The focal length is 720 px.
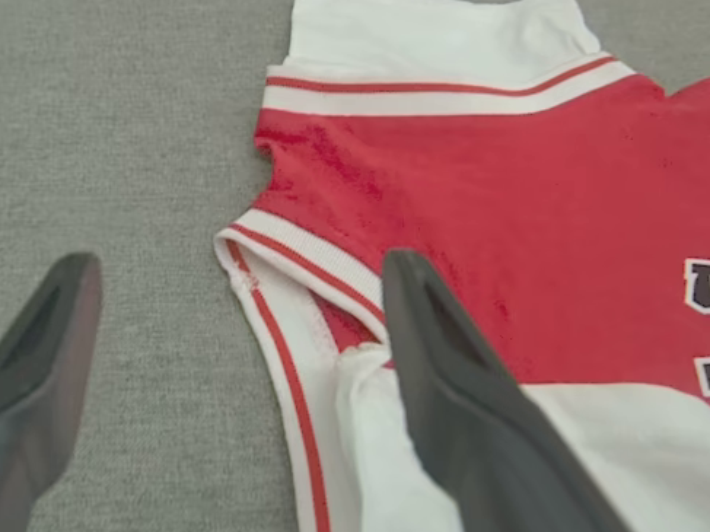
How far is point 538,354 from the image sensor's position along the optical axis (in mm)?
233

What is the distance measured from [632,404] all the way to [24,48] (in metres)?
0.26

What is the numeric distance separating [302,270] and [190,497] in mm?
76

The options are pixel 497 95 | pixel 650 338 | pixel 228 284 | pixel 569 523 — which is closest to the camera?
pixel 569 523

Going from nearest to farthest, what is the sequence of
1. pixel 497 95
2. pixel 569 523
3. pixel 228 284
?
pixel 569 523, pixel 228 284, pixel 497 95

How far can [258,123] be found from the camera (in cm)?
25.8

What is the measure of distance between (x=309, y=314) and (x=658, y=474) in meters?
0.10

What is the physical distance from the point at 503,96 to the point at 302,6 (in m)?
0.10

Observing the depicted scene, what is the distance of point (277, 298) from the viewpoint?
0.738 feet

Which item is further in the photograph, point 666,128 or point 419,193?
point 666,128

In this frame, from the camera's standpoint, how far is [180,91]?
0.903 ft

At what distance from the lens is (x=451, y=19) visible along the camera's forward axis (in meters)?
0.34

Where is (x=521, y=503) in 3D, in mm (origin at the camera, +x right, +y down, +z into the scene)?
(15, 22, 72)

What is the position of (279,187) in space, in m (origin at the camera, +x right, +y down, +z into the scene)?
(-0.025, -0.027, 0.238)

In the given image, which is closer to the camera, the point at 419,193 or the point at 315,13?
the point at 419,193

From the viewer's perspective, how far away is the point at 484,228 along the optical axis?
0.847ft

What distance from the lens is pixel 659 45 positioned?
0.37 meters

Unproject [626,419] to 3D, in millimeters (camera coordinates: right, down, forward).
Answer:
(73, 42, 217)

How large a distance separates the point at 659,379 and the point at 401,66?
0.486 feet

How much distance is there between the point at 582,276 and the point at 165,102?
0.16m

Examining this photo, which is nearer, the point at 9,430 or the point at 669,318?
the point at 9,430

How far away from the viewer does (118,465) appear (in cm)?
18.6

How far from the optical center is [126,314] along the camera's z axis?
0.21m
